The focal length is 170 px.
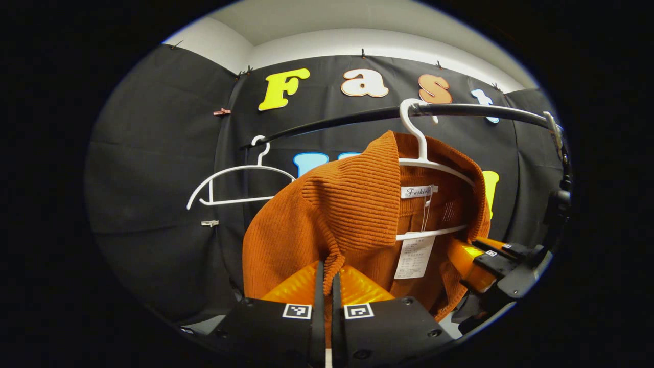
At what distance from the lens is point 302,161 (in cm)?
75.5

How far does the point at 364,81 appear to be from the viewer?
0.670 m

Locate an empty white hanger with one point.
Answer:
(235, 200)

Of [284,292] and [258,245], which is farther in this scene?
[258,245]

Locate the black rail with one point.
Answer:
(485, 110)

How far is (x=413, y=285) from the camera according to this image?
192mm

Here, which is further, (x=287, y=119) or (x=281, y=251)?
(x=287, y=119)

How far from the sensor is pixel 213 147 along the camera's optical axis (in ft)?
2.577

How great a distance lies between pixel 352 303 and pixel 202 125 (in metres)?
1.068

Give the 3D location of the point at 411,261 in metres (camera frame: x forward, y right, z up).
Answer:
(0.192, 0.123, -0.123)

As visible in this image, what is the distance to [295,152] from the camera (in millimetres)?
759

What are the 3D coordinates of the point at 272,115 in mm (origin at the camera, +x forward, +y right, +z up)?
(772, -293, 441)

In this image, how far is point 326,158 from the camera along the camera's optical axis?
28.90 inches

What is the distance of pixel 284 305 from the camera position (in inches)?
2.44

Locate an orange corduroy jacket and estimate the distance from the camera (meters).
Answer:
[352,204], 0.117 meters

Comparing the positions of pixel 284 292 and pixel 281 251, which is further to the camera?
pixel 281 251

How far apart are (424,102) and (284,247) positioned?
0.829 ft

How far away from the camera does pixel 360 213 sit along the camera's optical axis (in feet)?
0.377

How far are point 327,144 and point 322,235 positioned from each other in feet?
2.153

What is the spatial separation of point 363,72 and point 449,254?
966 mm
